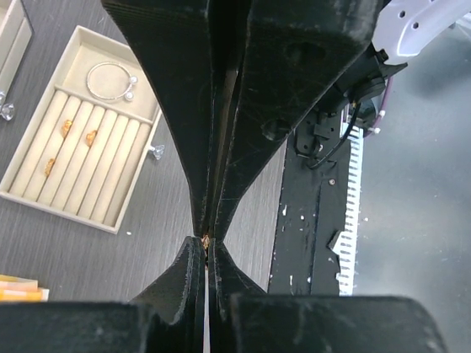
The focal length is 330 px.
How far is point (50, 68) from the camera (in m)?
0.41
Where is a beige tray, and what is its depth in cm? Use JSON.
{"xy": [88, 48], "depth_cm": 42.6}
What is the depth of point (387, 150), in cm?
53.3
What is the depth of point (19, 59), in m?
0.40
